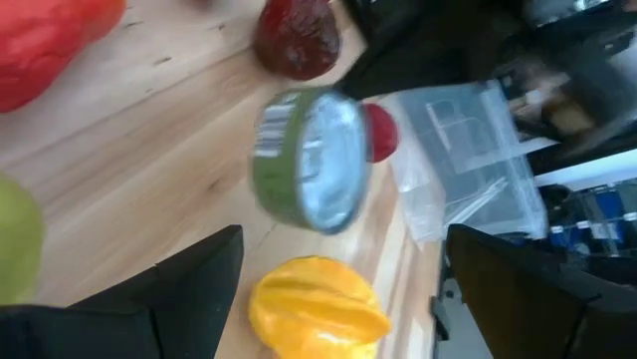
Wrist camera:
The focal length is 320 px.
Which way should I push the green apple at (x=21, y=215) to get it farther from the can at (x=313, y=144): left or right, from the camera's view? left
Shove the can at (x=313, y=144) toward the green apple at (x=21, y=215): does it go left or right in this picture? left
If the camera focused exactly on the green apple at (x=21, y=215), would the can at (x=313, y=144) be blurred because it lies in front of the focus or behind the focus? behind the focus
If two balls were rolled at equal speed straight from the camera, one to the green apple at (x=21, y=215) and one to the can at (x=313, y=144), which object would be hit later, the green apple at (x=21, y=215) or the can at (x=313, y=144)? the can
